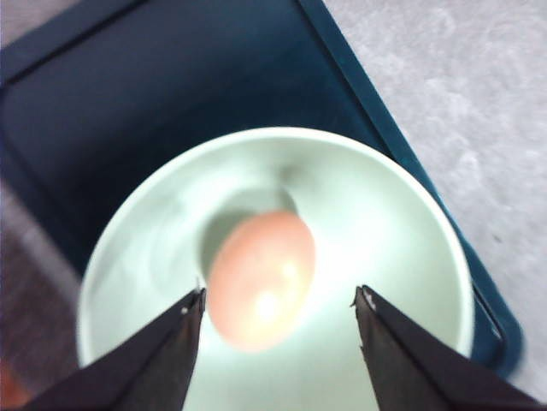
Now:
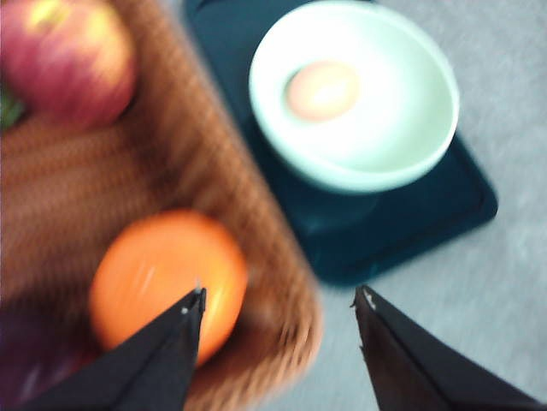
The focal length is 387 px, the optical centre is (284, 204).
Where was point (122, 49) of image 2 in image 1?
out of view
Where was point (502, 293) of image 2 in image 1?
out of view
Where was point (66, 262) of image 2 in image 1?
out of view
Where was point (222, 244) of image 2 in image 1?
out of view
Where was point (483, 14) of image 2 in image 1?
out of view
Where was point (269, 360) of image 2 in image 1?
out of view
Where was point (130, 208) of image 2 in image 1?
out of view
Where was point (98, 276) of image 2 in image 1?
out of view
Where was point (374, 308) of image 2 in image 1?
on the gripper
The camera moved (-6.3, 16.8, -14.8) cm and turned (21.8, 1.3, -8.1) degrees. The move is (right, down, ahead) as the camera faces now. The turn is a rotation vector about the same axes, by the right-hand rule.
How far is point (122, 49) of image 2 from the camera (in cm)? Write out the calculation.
Match in image 1: out of view, so can't triangulate
Depth by eye ≈ 22.8 cm
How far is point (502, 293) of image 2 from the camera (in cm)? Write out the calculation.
Match in image 1: out of view, so can't triangulate
Depth by eye ≈ 29.4 cm
